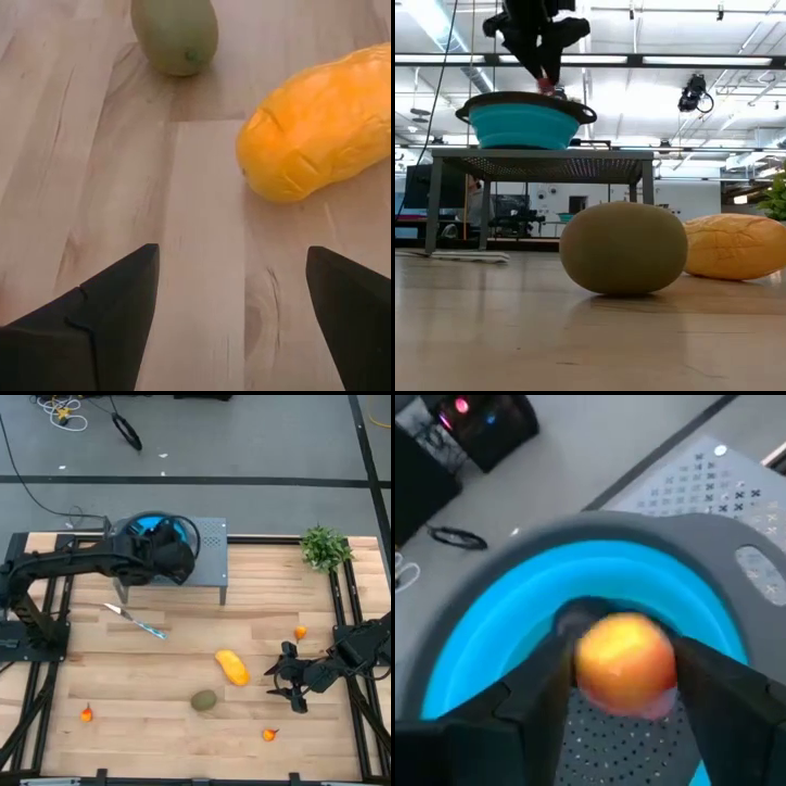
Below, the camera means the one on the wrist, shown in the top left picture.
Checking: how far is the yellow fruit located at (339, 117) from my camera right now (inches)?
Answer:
approximately 5.6 in
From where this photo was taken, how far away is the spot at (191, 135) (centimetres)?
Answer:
approximately 20.9 cm
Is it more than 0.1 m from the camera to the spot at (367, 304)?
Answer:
no
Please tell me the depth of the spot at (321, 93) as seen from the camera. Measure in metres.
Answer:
approximately 0.148 m
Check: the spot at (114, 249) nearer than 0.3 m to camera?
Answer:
yes
